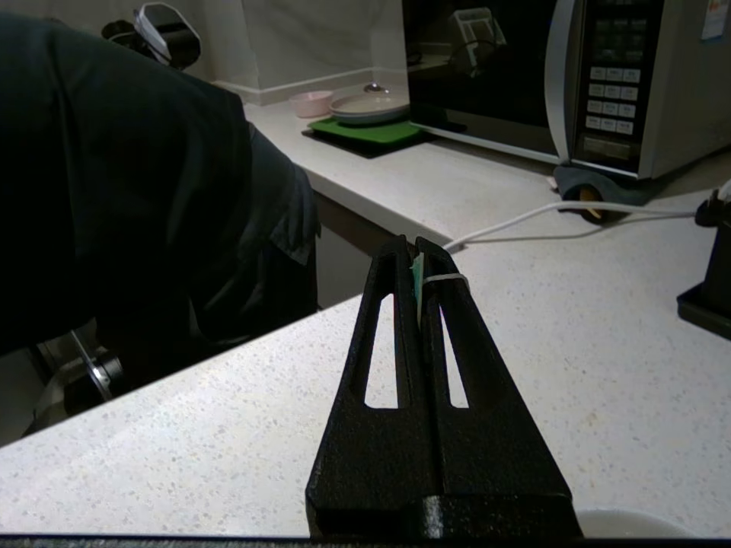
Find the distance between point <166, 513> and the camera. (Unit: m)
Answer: roughly 0.308m
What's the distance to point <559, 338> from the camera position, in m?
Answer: roughly 0.409m
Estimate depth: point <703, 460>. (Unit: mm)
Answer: roughly 298mm
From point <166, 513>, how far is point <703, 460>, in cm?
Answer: roughly 33.2cm
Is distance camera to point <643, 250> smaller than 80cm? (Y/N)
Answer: Y
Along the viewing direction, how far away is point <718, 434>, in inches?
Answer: roughly 12.3in
